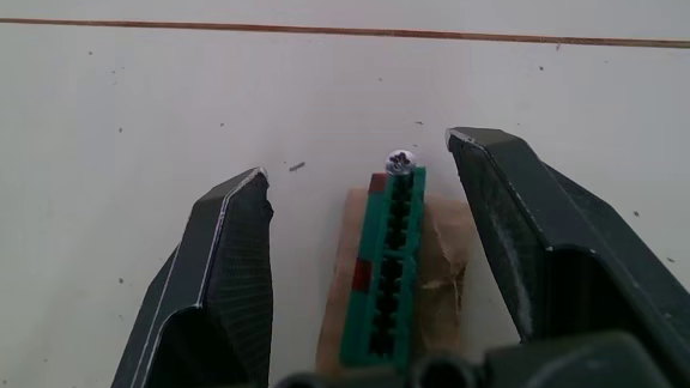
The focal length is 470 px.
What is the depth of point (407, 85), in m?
0.13
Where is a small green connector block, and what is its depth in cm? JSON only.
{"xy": [393, 267], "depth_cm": 9.7}
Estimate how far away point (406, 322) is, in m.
0.09
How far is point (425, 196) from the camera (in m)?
0.11
